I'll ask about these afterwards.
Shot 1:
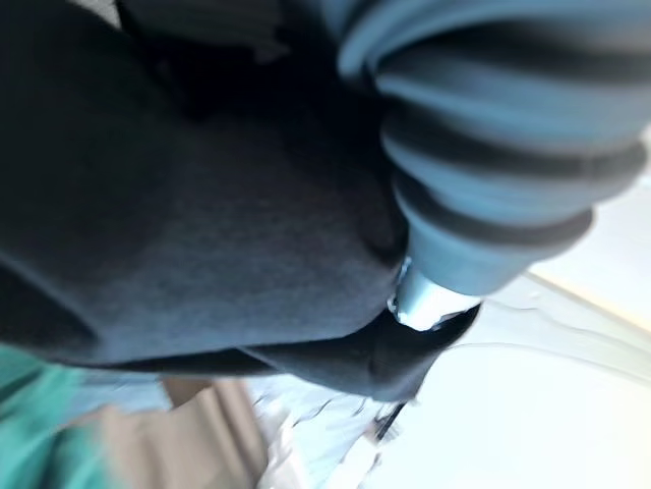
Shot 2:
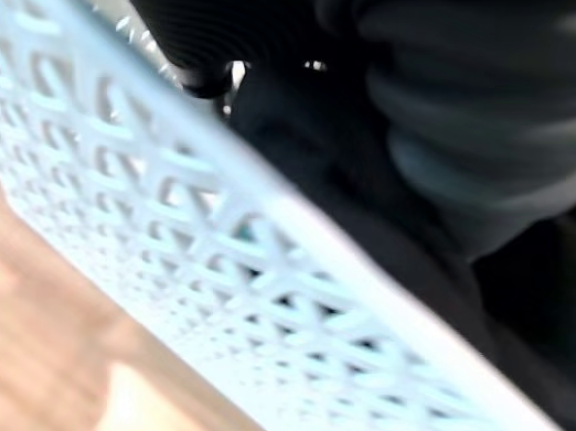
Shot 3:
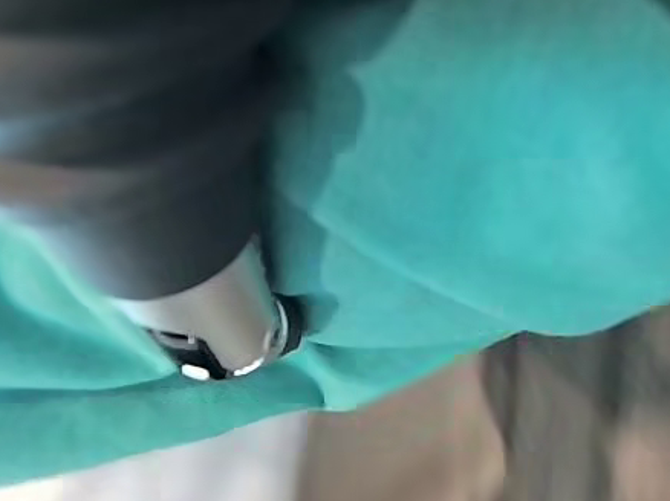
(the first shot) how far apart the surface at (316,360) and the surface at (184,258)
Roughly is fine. About 56 mm apart.
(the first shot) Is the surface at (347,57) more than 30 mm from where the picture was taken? Yes
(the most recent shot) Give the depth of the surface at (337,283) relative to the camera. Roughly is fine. 96 mm or so.
